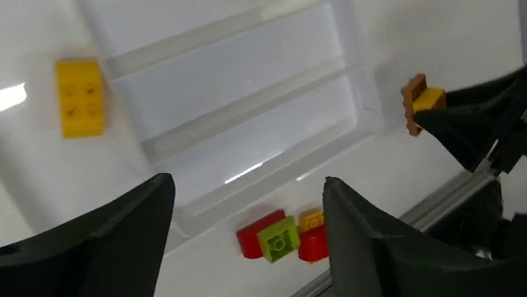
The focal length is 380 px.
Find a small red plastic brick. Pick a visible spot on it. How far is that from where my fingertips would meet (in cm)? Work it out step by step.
Where the fingertips would meet: pixel (243, 184), depth ~ 14.9 cm
Small red plastic brick: pixel (313, 239), depth ~ 44.0 cm
Forward = object depth - fingertip depth = 44.0 - 14.9 = 29.1 cm
Right of the fingertips ~ 6.9 cm
Down from the fingertips ~ 9.8 cm
Distance = sqrt(forward**2 + right**2 + down**2) = sqrt(29.1**2 + 6.9**2 + 9.8**2) = 31.5 cm
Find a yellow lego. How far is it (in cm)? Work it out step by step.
Location: (79, 80)
Edges: (77, 59), (84, 136)
Span in pixels = sqrt((84 - 77)**2 + (136 - 59)**2) = 77 px
Real span ~ 6.1 cm
Depth = focal length * real span / span in pixels = 380 * 6.1 / 77 = 30.1 cm
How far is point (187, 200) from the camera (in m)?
0.388
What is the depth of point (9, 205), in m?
0.315
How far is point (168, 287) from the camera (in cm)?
39.8
